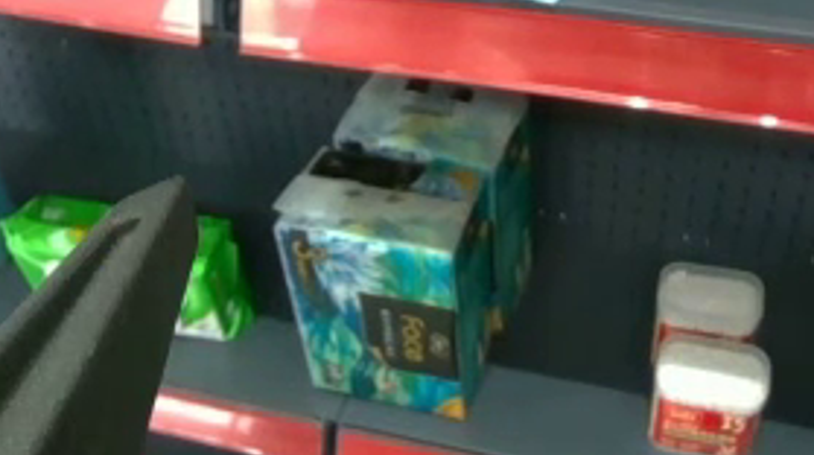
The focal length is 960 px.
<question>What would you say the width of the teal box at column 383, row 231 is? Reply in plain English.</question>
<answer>About 14.8 centimetres across.</answer>
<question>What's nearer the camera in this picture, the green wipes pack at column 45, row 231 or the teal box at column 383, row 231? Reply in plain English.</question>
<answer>The teal box is closer.</answer>
